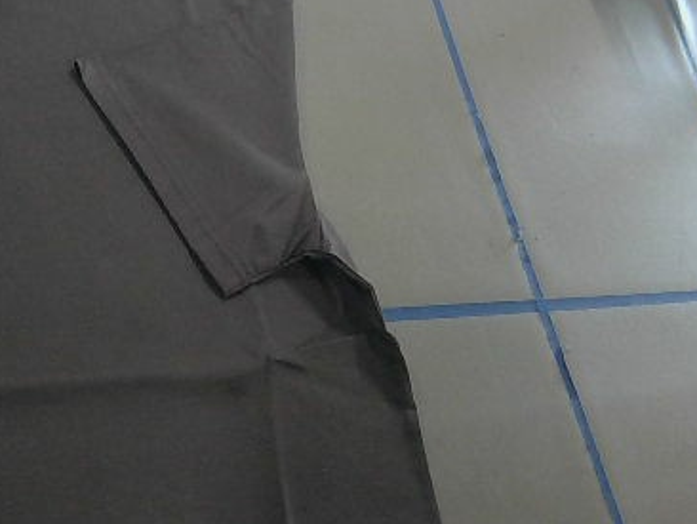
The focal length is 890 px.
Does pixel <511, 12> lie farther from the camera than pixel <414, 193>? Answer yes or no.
yes
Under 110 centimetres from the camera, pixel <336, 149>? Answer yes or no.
yes
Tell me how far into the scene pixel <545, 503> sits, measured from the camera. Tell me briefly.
Around 62.7 centimetres.
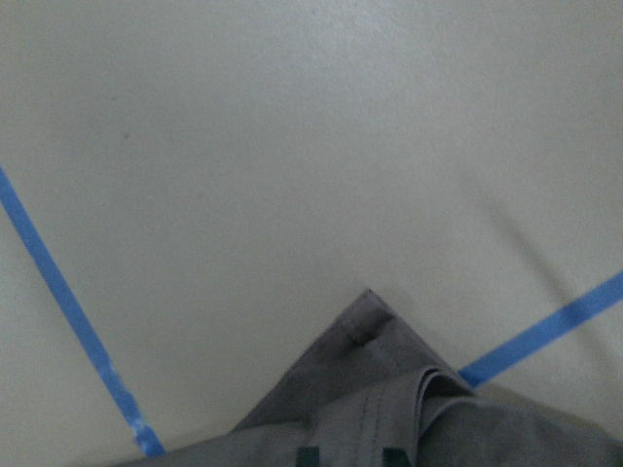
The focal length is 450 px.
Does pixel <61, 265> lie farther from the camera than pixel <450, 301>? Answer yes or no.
yes
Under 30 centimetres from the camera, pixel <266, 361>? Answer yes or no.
yes
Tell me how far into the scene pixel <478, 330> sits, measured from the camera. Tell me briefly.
Around 20.2 centimetres.
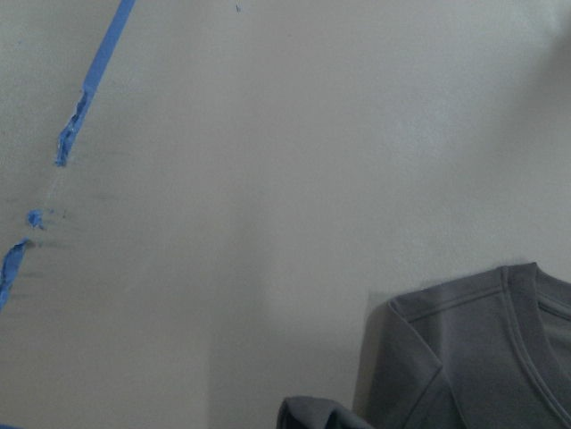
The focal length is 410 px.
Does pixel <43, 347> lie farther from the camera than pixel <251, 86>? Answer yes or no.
no
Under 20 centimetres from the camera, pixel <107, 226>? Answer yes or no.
no
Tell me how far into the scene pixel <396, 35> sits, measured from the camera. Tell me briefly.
Around 32.2 centimetres.
